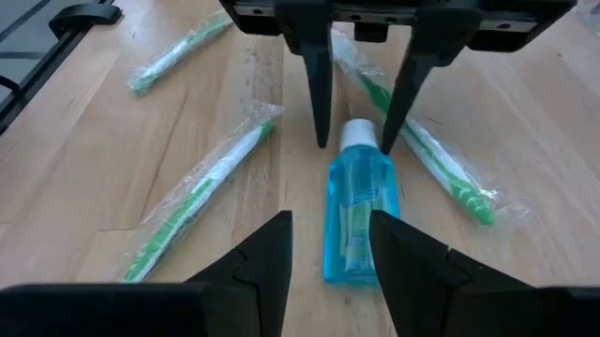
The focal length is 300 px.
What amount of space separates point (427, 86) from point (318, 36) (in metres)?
0.110

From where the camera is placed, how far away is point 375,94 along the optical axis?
8.39 inches

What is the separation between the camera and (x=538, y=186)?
176 millimetres

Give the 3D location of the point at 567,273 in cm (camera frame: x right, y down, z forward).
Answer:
(12.8, 5.0, 14.4)

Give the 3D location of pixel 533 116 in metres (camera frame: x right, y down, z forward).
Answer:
(0.164, -0.038, 0.212)

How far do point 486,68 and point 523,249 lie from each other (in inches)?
6.33

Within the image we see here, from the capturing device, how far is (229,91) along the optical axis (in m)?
0.230

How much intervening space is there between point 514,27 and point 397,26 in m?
0.147

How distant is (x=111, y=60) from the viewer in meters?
0.256

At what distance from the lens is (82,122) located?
0.689 ft

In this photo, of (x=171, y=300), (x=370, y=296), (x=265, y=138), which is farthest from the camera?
(x=265, y=138)

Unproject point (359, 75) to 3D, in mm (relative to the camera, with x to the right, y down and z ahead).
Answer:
(44, -72, 229)

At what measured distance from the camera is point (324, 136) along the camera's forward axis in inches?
7.00

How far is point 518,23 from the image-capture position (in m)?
0.154

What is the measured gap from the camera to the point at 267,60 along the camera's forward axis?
0.255 meters

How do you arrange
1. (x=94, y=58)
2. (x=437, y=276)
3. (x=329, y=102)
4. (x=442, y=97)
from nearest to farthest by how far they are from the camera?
(x=437, y=276)
(x=329, y=102)
(x=442, y=97)
(x=94, y=58)

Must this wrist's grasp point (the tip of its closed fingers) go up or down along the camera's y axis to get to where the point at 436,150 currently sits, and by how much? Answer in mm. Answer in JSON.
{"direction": "up", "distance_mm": 30}

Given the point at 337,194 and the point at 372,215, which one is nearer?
the point at 372,215

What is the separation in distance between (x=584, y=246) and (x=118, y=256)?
0.235m

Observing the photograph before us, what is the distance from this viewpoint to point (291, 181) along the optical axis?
17.9 centimetres

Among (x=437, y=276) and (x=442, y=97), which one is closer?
(x=437, y=276)

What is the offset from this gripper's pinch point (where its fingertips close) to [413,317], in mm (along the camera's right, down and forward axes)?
(17, 18, -36)

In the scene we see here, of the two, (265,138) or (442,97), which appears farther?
(442,97)

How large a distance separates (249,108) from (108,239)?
0.120 m

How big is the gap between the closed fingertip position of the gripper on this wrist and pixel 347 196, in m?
0.046

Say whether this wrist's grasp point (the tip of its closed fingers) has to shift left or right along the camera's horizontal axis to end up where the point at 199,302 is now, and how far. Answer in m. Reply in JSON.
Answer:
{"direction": "left", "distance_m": 0.022}
